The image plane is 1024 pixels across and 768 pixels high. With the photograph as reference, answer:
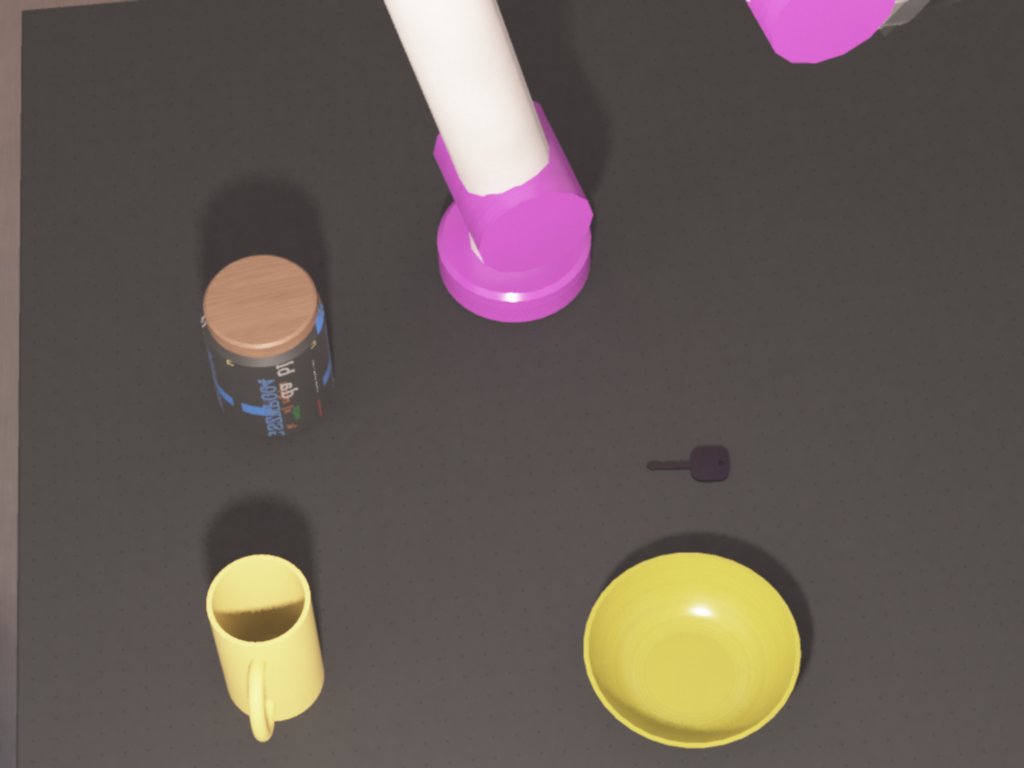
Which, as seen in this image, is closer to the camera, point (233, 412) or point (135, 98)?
point (233, 412)

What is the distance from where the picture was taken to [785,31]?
60.73 inches

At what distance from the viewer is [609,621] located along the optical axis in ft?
5.482

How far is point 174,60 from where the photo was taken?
6.483 ft

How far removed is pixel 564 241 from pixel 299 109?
0.287 metres

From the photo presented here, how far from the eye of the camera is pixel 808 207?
188.6cm

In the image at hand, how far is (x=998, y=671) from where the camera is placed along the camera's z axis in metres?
1.674

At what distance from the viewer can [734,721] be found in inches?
64.76

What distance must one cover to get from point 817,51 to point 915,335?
0.322m

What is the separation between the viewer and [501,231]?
174.1 cm

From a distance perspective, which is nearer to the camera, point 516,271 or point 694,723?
point 694,723

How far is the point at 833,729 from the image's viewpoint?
5.425ft

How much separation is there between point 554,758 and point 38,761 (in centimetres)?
34.3

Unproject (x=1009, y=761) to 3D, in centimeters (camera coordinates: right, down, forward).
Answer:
(32.9, 24.9, 163.9)

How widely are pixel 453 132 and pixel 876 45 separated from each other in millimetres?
454

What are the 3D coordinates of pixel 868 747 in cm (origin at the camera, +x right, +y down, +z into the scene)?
(23.6, 24.1, 164.6)

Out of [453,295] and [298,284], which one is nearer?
[298,284]

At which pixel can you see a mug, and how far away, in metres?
(264, 615), 1.671 metres

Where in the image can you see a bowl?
[692, 650]
